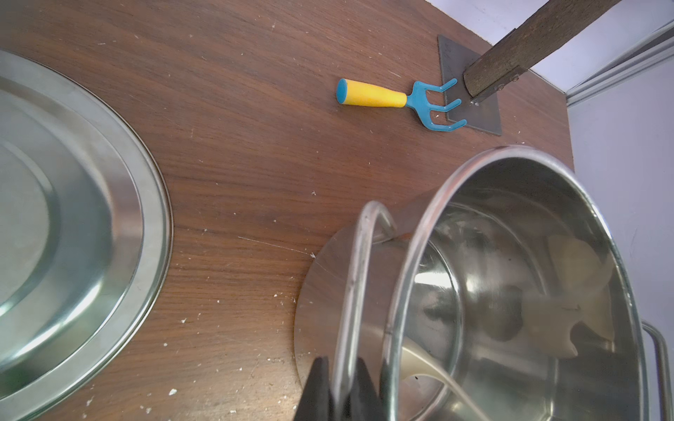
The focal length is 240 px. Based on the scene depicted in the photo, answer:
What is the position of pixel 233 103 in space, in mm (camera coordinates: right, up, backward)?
(-113, 122, -260)

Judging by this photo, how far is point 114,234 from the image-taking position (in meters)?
0.192

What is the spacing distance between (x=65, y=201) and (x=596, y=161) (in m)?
1.004

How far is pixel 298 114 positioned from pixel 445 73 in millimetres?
296

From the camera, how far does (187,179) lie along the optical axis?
228mm

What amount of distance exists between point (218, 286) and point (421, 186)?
0.299 metres

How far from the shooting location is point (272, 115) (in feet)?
0.907

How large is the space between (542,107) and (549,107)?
0.133 ft

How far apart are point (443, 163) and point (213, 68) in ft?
1.144

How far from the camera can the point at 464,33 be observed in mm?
485

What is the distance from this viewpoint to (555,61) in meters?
0.572

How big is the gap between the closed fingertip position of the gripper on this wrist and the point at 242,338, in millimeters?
170

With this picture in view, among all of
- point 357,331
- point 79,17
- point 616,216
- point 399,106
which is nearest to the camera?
point 357,331

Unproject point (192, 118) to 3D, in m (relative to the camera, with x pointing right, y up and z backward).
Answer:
(-0.146, 0.099, -0.239)

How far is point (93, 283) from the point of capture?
183 mm

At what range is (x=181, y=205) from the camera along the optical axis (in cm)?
22.3

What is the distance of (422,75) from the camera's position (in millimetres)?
407

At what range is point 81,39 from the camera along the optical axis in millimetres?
211

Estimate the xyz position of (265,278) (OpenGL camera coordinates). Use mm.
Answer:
(-74, -54, -245)

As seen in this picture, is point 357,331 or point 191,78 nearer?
point 357,331

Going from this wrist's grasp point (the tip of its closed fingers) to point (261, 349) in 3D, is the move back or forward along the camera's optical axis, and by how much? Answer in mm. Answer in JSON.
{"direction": "forward", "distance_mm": 138}

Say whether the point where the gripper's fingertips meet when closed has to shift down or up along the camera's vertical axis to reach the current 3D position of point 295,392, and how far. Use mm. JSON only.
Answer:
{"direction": "down", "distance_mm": 112}

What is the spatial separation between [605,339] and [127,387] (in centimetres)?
39.9

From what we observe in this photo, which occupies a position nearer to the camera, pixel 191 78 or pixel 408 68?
pixel 191 78

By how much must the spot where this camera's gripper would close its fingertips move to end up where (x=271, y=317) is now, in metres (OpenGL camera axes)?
(-0.067, -0.041, -0.147)

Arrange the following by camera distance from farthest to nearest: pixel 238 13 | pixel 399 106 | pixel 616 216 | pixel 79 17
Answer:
pixel 616 216 → pixel 399 106 → pixel 238 13 → pixel 79 17

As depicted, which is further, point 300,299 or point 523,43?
point 523,43
